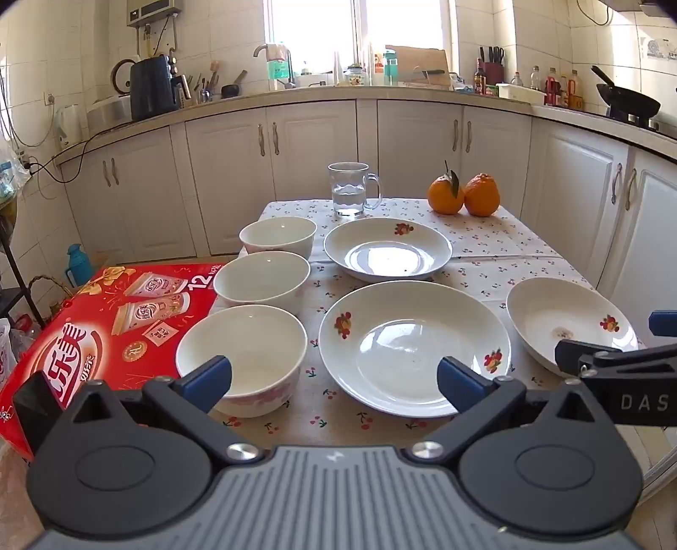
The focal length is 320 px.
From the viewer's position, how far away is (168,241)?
1.452 metres

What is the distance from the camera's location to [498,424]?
0.231ft

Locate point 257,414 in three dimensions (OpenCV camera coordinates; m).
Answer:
(-0.061, 0.103, 0.230)

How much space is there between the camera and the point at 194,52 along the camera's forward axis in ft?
4.286

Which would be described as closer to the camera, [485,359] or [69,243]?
[485,359]

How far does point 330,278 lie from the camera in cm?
42.6

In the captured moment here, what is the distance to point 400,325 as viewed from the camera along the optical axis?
13.08 inches

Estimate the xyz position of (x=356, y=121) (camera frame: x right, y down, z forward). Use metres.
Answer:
(0.086, -0.674, 1.177)

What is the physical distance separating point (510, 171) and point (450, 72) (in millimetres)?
688

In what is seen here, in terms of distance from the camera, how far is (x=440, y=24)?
4.359ft

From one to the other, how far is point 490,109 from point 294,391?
55.72 inches

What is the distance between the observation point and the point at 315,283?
416 mm

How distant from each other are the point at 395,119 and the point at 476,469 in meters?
1.353

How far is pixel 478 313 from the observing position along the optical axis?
1.005 feet

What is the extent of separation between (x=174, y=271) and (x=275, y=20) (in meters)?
1.698

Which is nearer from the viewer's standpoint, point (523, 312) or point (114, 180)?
point (523, 312)

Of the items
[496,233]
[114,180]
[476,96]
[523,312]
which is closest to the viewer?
[523,312]

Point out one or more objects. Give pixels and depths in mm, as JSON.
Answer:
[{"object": "red carton", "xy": [97, 330], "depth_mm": 381}]
